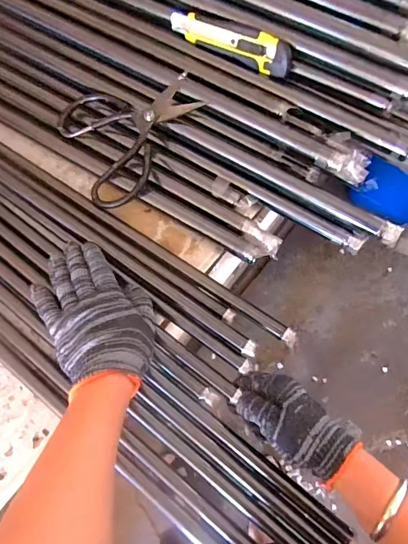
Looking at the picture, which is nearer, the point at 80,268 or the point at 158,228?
the point at 80,268

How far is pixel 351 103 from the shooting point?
0.461 meters

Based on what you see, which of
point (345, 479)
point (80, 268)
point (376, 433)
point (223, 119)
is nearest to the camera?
point (345, 479)

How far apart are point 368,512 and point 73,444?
254 millimetres

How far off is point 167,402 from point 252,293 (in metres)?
0.840

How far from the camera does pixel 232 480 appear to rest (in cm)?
38.1

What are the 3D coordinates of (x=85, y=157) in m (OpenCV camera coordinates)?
(-0.155, -0.151, 0.504)

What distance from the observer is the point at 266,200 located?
18.69 inches

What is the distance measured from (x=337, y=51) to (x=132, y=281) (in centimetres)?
35.5

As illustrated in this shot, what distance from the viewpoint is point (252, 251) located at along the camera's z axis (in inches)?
17.35

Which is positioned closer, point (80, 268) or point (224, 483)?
point (224, 483)

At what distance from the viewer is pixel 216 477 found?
1.259 ft

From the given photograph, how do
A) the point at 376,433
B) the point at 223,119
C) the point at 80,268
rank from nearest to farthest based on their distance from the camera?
the point at 80,268 → the point at 223,119 → the point at 376,433

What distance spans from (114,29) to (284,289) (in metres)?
0.897

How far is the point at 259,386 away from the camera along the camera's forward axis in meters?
0.390

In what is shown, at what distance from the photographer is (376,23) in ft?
1.400

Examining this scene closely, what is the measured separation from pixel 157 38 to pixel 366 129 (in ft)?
0.937

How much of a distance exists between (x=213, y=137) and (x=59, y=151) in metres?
0.205

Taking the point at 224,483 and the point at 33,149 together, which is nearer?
the point at 224,483

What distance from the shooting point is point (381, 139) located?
1.430 ft

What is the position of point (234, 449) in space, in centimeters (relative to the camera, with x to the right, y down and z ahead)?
(3.1, 18.1, 39.0)

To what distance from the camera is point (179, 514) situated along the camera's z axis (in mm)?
372

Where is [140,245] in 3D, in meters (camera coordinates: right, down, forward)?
(-0.075, -0.031, 0.454)
